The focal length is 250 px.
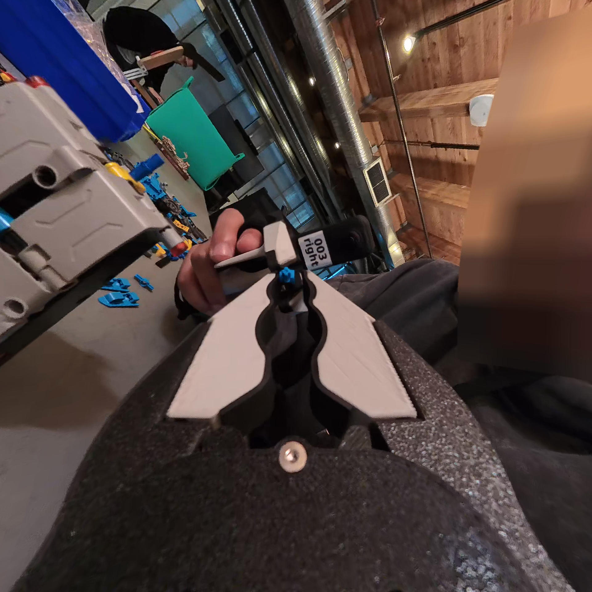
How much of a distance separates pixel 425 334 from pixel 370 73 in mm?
4637

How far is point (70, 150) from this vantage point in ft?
0.266

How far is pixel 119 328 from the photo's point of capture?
208 mm

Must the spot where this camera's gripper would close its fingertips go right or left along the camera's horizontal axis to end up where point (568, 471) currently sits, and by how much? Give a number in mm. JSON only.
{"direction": "right", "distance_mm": 221}

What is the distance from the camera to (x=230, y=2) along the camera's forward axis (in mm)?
4109

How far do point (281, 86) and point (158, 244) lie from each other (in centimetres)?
556.1

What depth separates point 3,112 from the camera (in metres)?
0.078

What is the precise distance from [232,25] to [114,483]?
6.725 meters

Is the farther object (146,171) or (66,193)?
(146,171)

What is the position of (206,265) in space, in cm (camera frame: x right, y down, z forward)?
(-8.1, -2.7, 22.3)

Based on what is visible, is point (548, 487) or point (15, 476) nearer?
point (15, 476)

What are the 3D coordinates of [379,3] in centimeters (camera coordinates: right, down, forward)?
(93.6, -328.0, 278.9)

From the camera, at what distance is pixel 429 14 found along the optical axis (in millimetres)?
2468

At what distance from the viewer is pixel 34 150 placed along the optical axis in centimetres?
8.0

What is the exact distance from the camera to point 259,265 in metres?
0.201

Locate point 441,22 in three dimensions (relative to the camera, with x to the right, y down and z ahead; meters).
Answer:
(1.376, -2.579, 2.341)

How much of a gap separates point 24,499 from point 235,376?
116mm

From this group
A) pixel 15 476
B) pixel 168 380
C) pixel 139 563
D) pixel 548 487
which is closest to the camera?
pixel 139 563

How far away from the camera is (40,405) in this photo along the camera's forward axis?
5.05 inches

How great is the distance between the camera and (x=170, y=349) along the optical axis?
0.818ft

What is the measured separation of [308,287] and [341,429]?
6.6 cm

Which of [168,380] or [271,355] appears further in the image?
[271,355]

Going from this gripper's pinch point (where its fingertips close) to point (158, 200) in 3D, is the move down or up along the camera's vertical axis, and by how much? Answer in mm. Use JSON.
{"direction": "up", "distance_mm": 167}

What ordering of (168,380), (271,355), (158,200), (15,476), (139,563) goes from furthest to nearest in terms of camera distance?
(158,200) > (271,355) > (15,476) > (168,380) > (139,563)

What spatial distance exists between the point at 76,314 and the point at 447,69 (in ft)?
12.912

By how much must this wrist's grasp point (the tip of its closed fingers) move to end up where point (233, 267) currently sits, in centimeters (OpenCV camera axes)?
(-5.6, -1.1, 7.0)

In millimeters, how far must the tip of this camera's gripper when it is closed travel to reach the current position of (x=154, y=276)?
240
